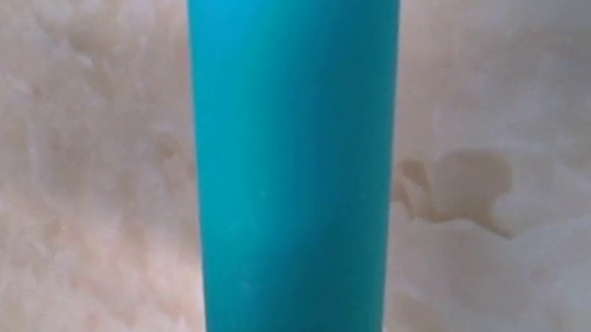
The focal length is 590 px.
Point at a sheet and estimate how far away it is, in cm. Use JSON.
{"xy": [292, 161], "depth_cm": 4.4}
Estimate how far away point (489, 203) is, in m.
0.195
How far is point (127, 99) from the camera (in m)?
0.306
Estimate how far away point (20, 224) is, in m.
0.382
